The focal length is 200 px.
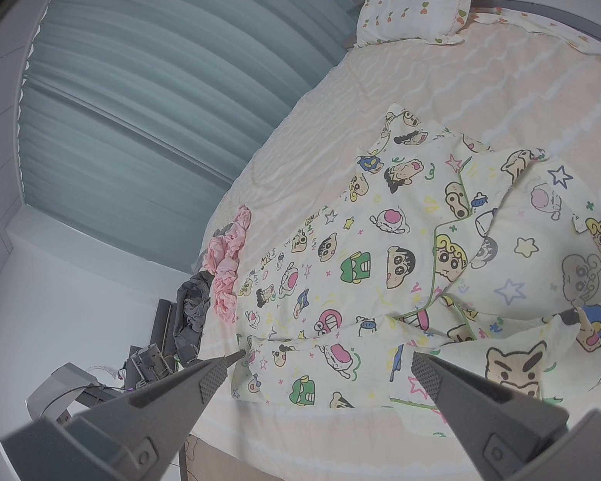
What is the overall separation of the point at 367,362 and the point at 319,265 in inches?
6.52

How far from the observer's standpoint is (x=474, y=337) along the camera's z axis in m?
0.116

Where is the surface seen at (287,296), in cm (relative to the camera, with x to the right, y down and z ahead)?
(-2.4, 10.2, 35.4)

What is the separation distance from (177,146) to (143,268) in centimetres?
171.6

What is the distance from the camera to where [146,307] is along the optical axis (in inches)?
79.68

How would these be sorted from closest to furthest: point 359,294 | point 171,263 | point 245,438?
point 359,294, point 245,438, point 171,263

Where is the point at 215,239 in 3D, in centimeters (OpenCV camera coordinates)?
(-31.4, -0.7, 70.7)

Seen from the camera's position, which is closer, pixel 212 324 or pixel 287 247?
pixel 287 247

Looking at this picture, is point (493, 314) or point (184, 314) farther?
point (184, 314)

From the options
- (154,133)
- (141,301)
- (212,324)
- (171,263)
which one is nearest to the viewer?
(212,324)

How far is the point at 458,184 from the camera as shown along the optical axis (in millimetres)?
178

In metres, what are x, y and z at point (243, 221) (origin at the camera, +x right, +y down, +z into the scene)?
(-0.211, -0.072, 0.728)

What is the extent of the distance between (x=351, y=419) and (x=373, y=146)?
42.0cm

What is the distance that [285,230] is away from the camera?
0.466 metres

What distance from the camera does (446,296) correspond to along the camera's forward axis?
0.533ft

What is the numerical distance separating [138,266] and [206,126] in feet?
6.510

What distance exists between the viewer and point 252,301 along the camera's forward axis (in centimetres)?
44.8

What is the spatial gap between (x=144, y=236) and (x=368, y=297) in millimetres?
2549

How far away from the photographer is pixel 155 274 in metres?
2.266

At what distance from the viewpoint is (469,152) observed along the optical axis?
0.180m

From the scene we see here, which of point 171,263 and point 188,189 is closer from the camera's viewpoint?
point 188,189

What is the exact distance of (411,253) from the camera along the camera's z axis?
0.673 feet

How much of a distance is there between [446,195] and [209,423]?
2.488 feet
